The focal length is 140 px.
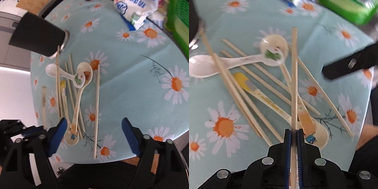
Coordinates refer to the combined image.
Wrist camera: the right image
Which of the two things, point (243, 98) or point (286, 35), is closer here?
point (243, 98)

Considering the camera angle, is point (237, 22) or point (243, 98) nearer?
point (243, 98)

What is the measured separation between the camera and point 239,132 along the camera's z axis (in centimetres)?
17.6

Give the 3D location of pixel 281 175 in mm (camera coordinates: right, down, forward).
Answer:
(-2, 44, 69)

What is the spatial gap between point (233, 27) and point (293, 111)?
191mm

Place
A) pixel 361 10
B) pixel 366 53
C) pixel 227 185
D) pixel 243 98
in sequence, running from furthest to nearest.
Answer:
pixel 361 10
pixel 243 98
pixel 366 53
pixel 227 185

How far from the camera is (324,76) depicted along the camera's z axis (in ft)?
0.496

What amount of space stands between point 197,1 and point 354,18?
377 mm

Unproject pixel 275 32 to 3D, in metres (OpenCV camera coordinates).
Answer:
(-0.015, -0.108, 0.238)

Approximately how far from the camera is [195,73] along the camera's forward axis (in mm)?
171

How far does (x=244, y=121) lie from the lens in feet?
0.597

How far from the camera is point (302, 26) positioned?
255mm

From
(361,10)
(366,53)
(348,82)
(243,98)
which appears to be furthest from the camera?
(361,10)

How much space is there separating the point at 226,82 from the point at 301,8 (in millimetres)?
224

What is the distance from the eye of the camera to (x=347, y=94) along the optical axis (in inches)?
8.77

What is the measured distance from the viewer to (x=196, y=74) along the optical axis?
0.172 meters

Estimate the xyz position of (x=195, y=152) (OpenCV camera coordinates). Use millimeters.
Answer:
(-118, 76, 155)

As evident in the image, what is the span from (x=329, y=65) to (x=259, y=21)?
171 mm

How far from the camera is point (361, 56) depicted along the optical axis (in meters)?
0.108

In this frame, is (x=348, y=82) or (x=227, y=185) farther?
(x=348, y=82)

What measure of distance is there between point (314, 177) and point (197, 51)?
237 millimetres

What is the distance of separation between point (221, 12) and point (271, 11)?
103 mm

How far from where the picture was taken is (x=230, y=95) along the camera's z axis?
0.189 m
